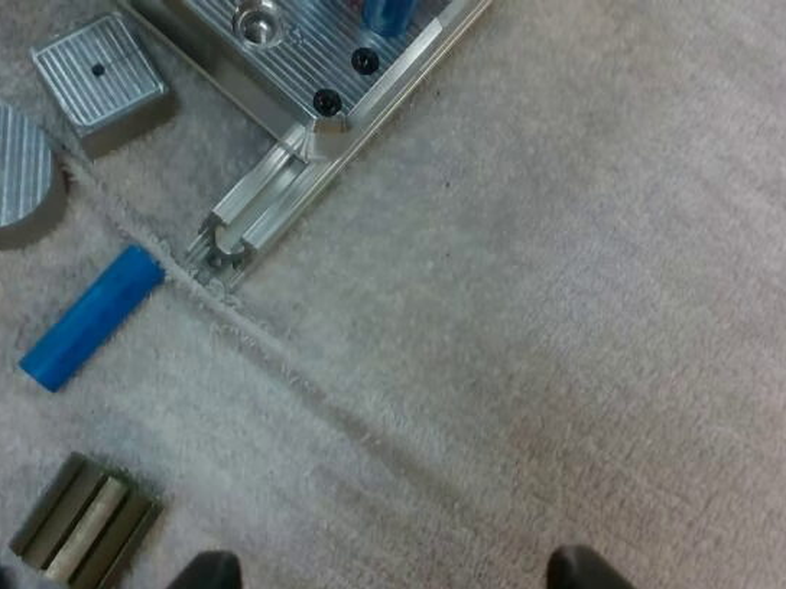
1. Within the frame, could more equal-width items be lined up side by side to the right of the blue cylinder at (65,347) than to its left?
yes
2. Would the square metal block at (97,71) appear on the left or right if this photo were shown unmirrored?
left
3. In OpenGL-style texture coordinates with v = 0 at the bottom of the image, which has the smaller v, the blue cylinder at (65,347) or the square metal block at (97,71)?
the blue cylinder
